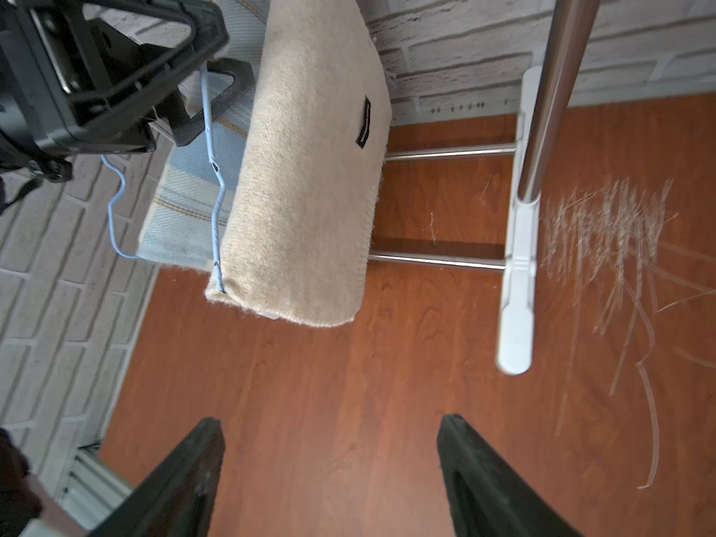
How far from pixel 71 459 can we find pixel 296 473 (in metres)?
0.580

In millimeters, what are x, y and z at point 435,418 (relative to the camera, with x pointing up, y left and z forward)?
(-183, -98, 405)

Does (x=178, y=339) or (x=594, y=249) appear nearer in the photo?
(x=594, y=249)

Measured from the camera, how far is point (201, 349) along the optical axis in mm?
585

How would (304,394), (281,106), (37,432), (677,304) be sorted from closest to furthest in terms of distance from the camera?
(281,106) < (677,304) < (304,394) < (37,432)

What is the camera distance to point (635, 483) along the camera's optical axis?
1.085ft

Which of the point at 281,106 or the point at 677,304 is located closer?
the point at 281,106

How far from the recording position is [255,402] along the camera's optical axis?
50.8 centimetres

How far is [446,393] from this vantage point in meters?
0.409

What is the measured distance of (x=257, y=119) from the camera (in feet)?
0.783

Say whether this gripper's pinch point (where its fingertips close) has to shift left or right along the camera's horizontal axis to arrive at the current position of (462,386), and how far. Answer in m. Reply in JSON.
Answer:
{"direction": "right", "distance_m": 0.141}

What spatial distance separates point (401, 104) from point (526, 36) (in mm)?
193

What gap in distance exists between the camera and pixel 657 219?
0.381 meters

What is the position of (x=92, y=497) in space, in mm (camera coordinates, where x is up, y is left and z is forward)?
(-440, 546, 580)

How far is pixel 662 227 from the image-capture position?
37.7 cm

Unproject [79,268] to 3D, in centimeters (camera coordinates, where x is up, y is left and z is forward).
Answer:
(-0.1, 59.2, 59.1)

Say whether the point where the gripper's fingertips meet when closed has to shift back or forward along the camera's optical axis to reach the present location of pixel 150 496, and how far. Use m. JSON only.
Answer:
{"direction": "back", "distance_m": 0.037}

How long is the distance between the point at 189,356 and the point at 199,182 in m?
0.430

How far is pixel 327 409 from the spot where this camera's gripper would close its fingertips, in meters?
0.396

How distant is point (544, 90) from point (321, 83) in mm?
175

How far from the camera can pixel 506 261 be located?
0.391 m

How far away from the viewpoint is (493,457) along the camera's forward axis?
0.076m

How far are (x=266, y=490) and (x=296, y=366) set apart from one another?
0.177 meters

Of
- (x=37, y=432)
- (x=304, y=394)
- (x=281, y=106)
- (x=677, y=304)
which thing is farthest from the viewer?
(x=37, y=432)

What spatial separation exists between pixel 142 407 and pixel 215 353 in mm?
214

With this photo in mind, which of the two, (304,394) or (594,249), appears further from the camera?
(304,394)

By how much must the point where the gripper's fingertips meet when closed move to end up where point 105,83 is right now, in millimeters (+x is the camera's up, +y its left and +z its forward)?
(139, 124, 49)
